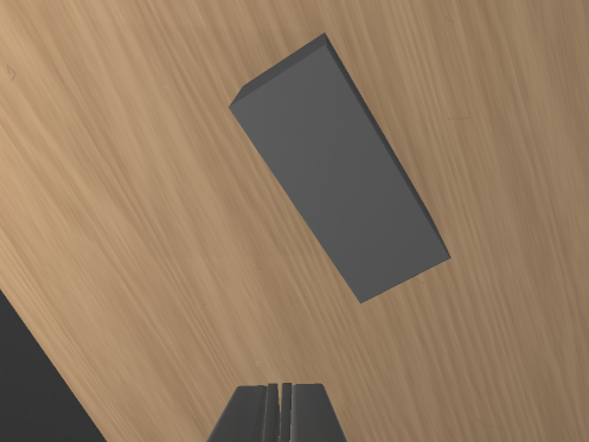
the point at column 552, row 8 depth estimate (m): 0.298
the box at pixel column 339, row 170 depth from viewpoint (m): 0.274
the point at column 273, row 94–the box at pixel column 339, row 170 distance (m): 0.048
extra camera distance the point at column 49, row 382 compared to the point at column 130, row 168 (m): 0.969
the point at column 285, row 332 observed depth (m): 0.383
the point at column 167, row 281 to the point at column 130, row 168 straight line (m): 0.079
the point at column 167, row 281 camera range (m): 0.371
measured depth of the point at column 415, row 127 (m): 0.325
